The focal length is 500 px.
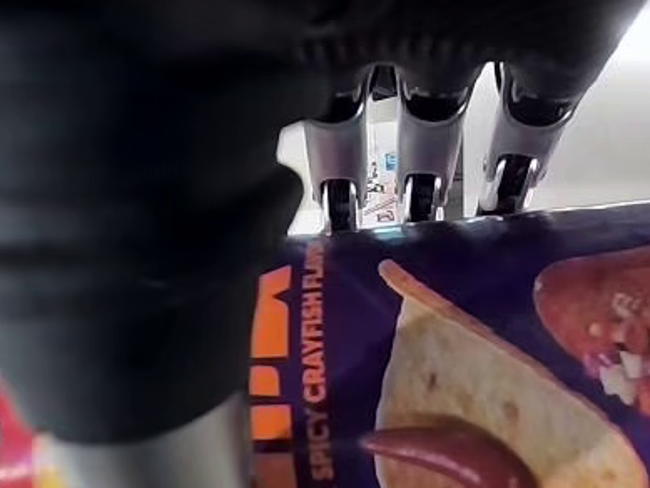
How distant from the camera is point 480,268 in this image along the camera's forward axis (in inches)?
3.80

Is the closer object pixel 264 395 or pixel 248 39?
pixel 248 39

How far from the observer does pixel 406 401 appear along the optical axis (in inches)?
3.35

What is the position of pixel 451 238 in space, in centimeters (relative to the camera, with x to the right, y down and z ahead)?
(2.6, -0.1, 10.3)

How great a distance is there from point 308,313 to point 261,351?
0.037 ft

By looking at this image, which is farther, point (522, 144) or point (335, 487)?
point (522, 144)

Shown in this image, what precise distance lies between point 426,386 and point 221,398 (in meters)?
0.038

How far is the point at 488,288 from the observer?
0.093 metres

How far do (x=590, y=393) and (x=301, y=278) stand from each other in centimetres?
5.5

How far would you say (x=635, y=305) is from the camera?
0.087 m

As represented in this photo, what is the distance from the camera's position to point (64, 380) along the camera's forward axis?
0.188ft

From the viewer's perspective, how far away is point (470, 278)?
0.095m

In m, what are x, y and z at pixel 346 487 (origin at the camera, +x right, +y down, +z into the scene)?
(0.004, 0.042, 0.083)

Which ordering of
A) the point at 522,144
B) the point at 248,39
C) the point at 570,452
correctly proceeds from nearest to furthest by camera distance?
the point at 248,39 → the point at 570,452 → the point at 522,144

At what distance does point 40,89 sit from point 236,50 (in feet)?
0.056

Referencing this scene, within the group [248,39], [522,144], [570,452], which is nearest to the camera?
[248,39]

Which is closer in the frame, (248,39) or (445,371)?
(248,39)

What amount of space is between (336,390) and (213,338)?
3.3cm

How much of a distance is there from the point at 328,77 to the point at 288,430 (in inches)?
2.21

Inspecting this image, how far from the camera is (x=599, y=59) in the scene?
3.12 inches

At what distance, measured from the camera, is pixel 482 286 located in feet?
0.307

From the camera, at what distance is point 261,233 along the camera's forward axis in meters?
0.059

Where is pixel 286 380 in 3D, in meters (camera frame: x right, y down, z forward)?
(-0.007, 0.024, 0.087)
